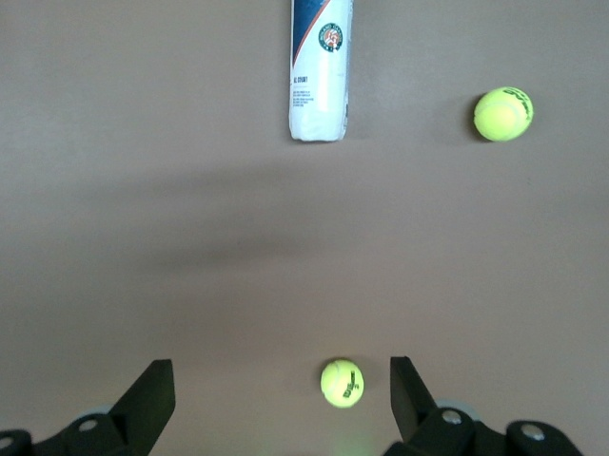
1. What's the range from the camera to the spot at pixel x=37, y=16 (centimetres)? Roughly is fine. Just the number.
47
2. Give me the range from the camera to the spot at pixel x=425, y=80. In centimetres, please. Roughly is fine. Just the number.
49
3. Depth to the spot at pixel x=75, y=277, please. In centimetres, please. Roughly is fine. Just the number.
57
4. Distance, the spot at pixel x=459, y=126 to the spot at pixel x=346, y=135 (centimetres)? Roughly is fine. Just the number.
15
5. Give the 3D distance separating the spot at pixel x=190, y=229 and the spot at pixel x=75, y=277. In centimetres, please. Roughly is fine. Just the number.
20
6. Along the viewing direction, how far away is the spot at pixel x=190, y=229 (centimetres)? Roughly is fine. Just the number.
55
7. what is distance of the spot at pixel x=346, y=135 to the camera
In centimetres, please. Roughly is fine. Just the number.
51
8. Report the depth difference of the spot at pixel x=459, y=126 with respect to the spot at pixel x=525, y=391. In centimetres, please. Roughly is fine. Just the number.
-12
